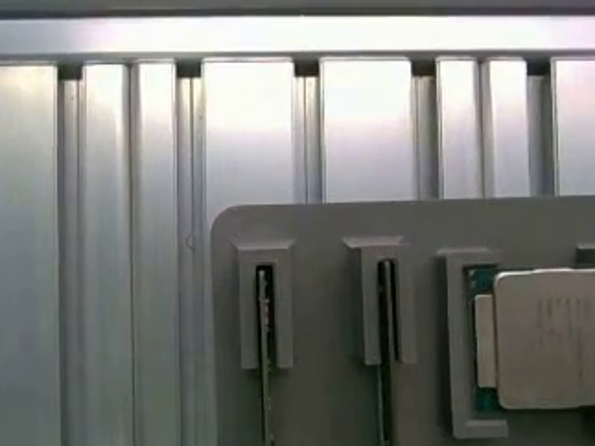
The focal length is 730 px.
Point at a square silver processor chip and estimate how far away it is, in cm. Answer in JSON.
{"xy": [555, 312], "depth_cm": 22.4}
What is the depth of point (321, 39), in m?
0.25
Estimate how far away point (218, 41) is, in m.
0.25
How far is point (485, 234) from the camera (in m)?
0.24
